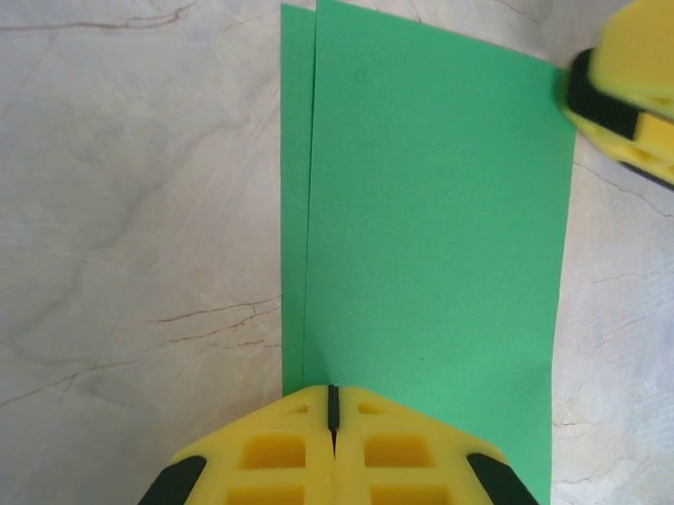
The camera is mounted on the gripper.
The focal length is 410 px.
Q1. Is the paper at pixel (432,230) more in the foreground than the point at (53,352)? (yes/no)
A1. No.

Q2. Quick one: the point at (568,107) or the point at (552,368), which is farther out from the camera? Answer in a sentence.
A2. My answer is the point at (552,368).

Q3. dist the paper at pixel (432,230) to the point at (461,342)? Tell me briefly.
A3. Roughly 3.5 cm in a straight line.

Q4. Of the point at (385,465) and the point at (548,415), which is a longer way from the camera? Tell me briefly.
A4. Farther: the point at (548,415)

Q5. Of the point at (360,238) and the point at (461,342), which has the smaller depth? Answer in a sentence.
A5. The nearer one is the point at (360,238).

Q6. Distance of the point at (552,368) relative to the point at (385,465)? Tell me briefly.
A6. approx 10.0 cm

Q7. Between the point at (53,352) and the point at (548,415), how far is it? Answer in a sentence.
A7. They're about 15.4 cm apart.

